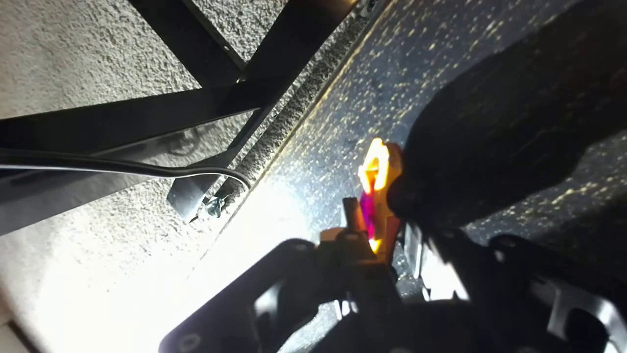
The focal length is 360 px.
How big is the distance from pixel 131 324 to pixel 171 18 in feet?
3.748

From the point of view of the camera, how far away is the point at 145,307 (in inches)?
47.39

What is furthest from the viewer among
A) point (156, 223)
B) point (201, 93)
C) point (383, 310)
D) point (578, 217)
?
point (156, 223)

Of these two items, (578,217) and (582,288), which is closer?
(582,288)

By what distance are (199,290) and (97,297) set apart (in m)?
1.320

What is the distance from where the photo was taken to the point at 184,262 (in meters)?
1.012

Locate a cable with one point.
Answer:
[123,168]

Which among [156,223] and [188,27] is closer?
[188,27]

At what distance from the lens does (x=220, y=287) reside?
27.5 centimetres

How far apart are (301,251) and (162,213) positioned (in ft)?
3.146

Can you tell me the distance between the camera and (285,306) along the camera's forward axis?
0.121 metres

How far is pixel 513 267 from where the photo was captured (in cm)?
11.4

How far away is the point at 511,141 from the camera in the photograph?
150mm

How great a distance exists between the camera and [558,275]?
0.342 ft

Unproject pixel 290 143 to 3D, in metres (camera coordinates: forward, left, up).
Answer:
(0.201, 0.015, 0.020)

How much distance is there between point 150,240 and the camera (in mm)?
1050

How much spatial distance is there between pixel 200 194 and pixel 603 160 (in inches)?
24.80

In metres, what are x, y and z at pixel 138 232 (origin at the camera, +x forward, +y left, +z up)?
(1.062, 0.526, -0.158)
